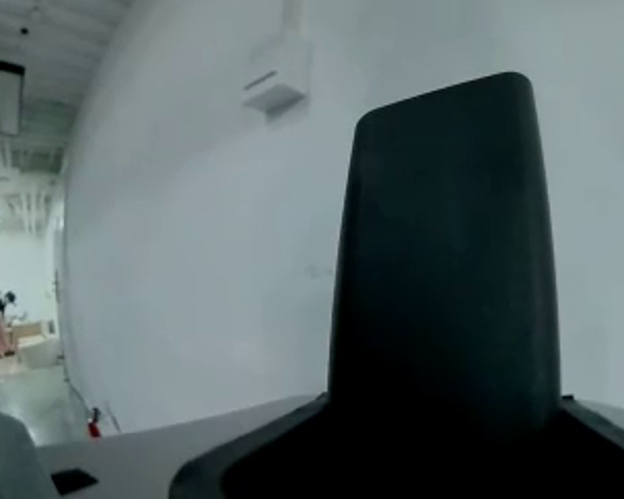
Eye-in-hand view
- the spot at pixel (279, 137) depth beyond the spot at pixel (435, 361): 35cm
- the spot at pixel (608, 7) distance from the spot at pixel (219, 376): 74cm
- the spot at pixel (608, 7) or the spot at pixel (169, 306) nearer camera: the spot at pixel (608, 7)
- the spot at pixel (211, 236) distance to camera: 57cm
